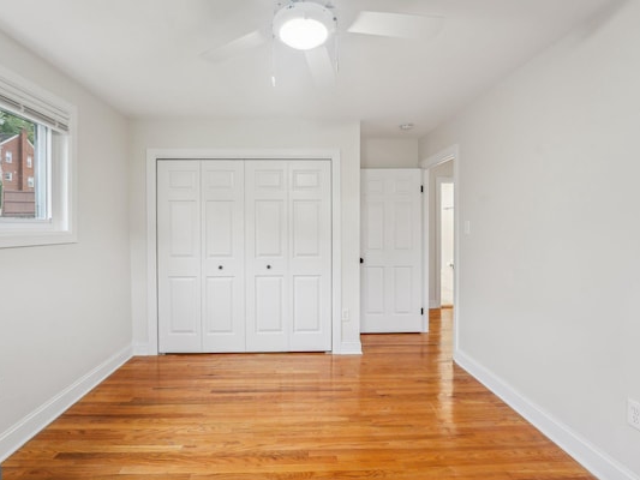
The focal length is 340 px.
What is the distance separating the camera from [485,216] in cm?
277

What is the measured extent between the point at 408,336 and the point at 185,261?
256 cm

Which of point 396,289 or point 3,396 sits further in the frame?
point 396,289

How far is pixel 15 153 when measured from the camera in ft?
6.42

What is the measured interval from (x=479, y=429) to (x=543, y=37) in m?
2.31

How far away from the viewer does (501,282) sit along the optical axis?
2.57 meters

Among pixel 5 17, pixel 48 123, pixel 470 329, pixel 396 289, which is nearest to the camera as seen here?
pixel 5 17

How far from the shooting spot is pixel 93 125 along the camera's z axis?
2.57m

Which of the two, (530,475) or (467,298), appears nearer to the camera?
(530,475)

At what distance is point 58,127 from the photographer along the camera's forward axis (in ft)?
7.13

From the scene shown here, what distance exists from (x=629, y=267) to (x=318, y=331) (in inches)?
93.8

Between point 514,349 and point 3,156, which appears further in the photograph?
point 514,349

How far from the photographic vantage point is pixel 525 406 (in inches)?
90.5

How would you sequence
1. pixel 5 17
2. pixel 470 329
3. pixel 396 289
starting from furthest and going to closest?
pixel 396 289 > pixel 470 329 > pixel 5 17

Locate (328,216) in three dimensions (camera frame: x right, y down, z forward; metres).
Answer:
(0.07, -0.23, 3.32)

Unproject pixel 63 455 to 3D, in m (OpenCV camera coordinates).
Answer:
(-1.39, 1.17, 1.79)

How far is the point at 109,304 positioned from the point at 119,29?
2097 mm

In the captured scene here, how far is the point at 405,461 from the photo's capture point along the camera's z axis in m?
1.84

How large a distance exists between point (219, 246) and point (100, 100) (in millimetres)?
1550

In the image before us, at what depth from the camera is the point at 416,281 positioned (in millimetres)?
3985

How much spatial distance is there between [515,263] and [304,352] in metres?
2.01

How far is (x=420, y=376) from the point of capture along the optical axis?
2898 mm

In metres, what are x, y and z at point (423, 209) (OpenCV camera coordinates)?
(1.17, -0.35, 3.99)
